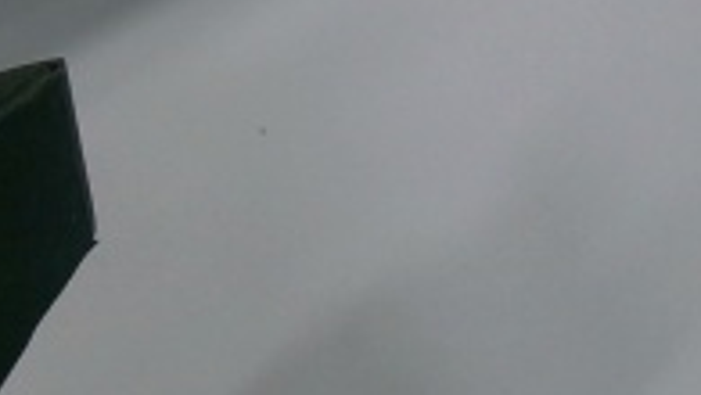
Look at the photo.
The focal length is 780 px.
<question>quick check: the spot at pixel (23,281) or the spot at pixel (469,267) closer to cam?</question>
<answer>The spot at pixel (23,281).</answer>
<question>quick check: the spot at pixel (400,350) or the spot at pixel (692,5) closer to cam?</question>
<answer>The spot at pixel (400,350).</answer>
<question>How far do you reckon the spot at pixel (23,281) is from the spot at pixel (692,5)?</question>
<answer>About 6.7 inches.</answer>
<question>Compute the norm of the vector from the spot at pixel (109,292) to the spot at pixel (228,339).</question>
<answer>About 1.0 inches.</answer>
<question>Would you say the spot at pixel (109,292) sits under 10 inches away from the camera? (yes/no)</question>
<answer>Yes.</answer>
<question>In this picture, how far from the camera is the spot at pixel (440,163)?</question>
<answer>About 6.7 inches.</answer>
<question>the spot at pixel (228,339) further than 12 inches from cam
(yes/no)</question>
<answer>No.</answer>
